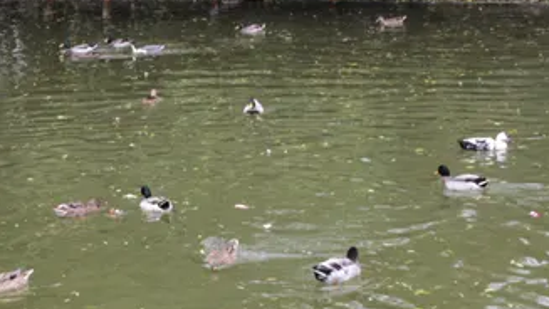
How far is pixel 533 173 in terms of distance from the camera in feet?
51.4

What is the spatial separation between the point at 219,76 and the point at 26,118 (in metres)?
4.65

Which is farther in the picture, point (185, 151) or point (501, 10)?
point (501, 10)

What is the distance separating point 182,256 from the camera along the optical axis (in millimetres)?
12929

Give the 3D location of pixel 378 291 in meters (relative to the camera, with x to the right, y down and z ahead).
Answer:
(1.06, 1.39, 11.79)

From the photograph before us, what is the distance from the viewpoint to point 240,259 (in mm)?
12692

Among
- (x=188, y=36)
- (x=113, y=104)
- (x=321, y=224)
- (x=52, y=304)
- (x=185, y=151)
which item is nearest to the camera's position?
(x=52, y=304)

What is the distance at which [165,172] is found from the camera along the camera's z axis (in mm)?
16153

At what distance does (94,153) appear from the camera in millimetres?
17313

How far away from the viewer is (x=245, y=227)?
13664mm

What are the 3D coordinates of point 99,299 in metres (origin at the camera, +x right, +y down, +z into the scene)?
(-1.78, 1.48, 11.78)

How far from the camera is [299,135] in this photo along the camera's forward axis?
1799 cm

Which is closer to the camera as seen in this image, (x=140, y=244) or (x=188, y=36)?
(x=140, y=244)

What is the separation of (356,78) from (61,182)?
27.2ft

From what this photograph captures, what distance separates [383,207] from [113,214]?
11.0 ft

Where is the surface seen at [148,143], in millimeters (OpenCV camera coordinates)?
(-1942, -168, 17794)

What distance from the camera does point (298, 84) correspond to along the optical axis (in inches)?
867

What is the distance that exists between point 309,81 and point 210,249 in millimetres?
9985

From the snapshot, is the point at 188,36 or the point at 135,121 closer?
the point at 135,121

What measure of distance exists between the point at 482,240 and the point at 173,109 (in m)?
8.17

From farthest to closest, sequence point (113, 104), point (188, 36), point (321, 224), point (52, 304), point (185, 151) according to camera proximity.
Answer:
point (188, 36), point (113, 104), point (185, 151), point (321, 224), point (52, 304)

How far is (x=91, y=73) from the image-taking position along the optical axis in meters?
24.0

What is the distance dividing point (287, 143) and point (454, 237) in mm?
4744
